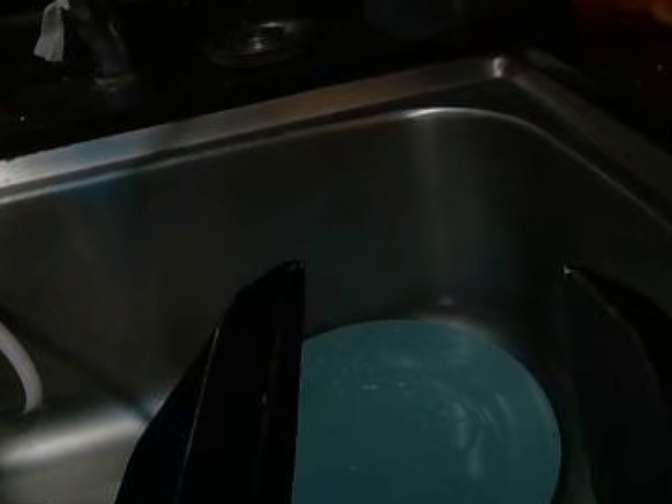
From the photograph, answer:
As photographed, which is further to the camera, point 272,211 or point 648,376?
point 272,211

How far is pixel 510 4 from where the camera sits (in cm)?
50.1

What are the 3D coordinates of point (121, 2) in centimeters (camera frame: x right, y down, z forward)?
(-14.4, -16.9, 50.8)

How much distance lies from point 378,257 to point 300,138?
0.10 metres

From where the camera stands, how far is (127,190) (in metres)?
0.47

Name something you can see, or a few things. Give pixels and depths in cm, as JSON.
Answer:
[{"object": "plate", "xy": [419, 464], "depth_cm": 46.5}]

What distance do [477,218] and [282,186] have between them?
0.421 feet

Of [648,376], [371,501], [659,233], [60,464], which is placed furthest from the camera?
[60,464]

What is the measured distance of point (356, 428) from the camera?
0.49 meters

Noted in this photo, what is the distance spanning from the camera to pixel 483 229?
1.626 feet

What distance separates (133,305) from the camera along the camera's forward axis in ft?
1.66

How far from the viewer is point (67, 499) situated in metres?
0.51

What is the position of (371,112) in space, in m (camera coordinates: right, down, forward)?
(0.023, -0.090, 0.482)

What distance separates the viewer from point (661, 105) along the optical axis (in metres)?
0.37

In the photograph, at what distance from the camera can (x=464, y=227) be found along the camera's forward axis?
0.51m

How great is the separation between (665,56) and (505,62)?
110 mm

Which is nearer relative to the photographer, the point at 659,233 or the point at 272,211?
the point at 659,233

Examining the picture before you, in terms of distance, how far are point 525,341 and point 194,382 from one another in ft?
1.44
